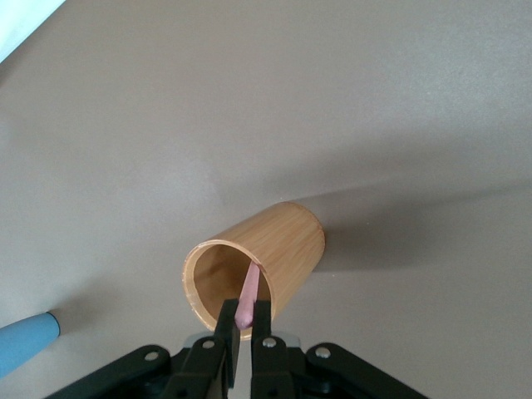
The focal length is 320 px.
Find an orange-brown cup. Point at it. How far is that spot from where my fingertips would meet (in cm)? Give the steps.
Where the fingertips would meet: pixel (246, 317), depth ~ 16.4 cm
Orange-brown cup: pixel (267, 249), depth ~ 24.4 cm
Forward = object depth - fingertip depth = 24.4 - 16.4 = 8.0 cm
Right of the fingertips ~ 1.0 cm
Down from the fingertips ~ -2.3 cm
Total distance = sqrt(forward**2 + right**2 + down**2) = sqrt(8.0**2 + 1.0**2 + (-2.3)**2) = 8.4 cm
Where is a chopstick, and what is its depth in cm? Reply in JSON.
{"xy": [251, 291], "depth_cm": 17.4}
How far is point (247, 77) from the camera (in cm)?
33.6
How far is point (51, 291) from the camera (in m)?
0.591
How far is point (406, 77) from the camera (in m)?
0.275
